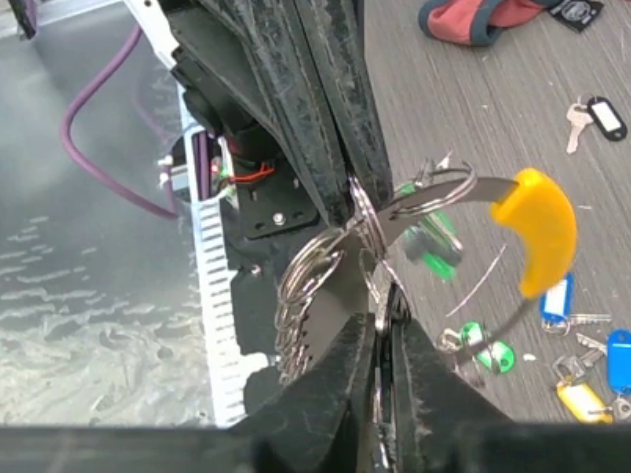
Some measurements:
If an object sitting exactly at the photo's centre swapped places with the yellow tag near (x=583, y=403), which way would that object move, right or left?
Right

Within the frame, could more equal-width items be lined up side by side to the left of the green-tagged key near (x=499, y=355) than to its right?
Yes

